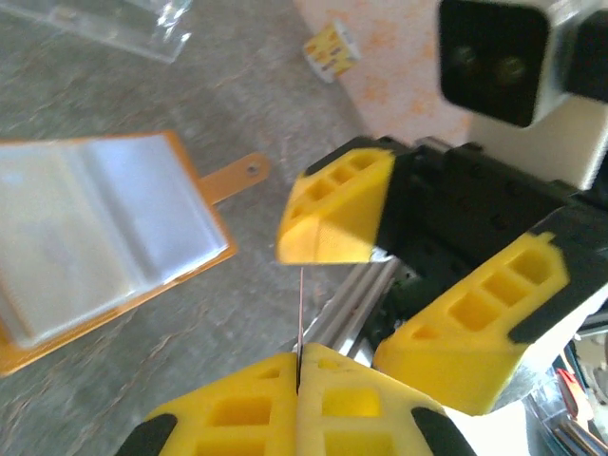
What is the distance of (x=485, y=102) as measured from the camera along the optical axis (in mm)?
131

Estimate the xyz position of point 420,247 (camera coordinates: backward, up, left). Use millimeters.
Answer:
(-185, -9, -60)

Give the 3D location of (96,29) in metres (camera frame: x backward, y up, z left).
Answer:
(-0.273, 0.147, 0.150)

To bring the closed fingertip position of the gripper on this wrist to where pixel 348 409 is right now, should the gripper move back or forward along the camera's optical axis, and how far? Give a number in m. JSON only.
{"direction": "back", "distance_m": 0.021}

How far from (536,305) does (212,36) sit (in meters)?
0.41

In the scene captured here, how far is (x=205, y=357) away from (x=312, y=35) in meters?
0.61

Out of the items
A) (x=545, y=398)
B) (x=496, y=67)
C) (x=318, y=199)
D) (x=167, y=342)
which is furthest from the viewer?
(x=545, y=398)

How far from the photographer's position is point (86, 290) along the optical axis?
18.4 centimetres

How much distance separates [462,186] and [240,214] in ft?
0.63

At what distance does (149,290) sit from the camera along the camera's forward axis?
8.26 inches

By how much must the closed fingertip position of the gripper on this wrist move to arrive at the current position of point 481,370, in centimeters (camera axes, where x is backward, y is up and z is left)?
(-0.5, -0.3, -4.7)

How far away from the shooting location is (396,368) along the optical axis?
10.5 cm

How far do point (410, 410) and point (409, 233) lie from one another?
0.14 metres

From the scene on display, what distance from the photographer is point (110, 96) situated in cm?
25.7

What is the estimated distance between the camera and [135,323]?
0.670 ft

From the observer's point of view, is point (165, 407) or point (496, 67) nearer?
point (165, 407)

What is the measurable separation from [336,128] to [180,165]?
0.34m

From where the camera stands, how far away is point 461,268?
0.545 feet

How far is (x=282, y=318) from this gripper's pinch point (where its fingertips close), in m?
0.20

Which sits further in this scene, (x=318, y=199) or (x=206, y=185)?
(x=206, y=185)

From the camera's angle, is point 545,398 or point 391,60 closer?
point 391,60

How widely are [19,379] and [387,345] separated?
0.15 metres

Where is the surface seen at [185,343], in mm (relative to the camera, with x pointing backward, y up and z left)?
(-222, -68, 68)

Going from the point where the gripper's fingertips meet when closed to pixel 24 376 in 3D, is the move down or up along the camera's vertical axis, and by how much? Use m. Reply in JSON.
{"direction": "down", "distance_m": 0.028}

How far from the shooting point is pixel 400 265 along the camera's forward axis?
0.52 meters

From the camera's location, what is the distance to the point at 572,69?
0.11 metres

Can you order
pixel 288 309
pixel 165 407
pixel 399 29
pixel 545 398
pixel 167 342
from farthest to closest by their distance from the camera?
pixel 545 398, pixel 399 29, pixel 288 309, pixel 167 342, pixel 165 407
